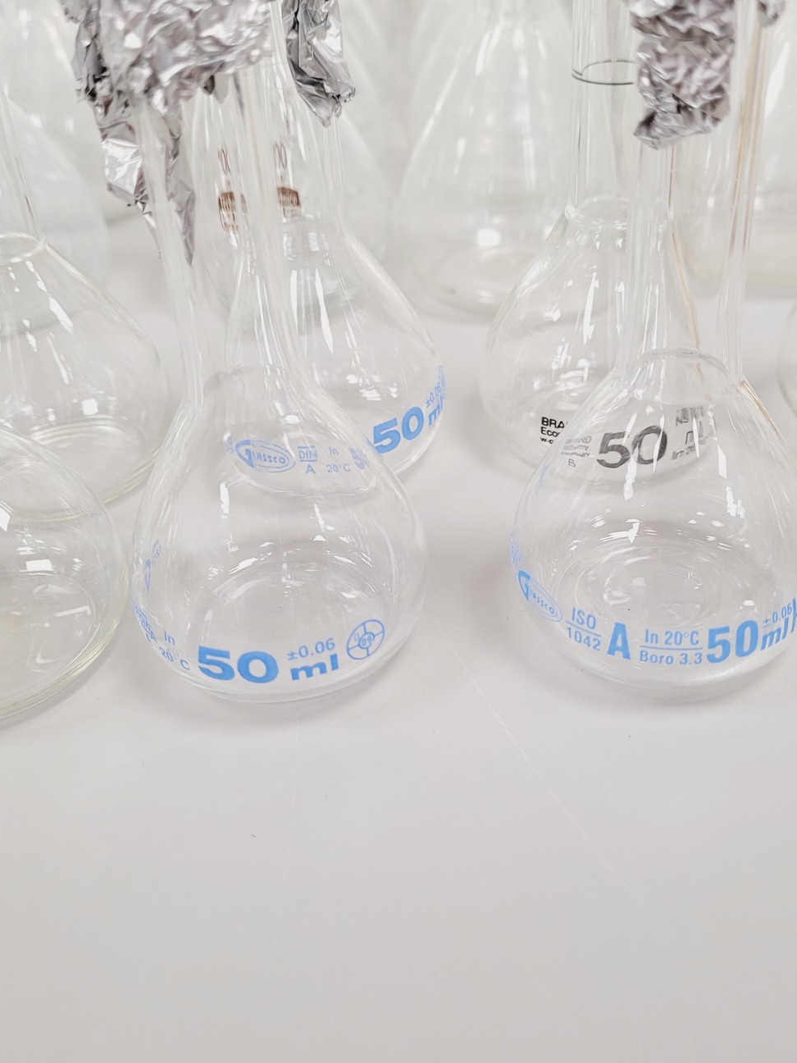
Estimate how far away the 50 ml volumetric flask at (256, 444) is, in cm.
14.4
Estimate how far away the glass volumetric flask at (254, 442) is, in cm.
14.4
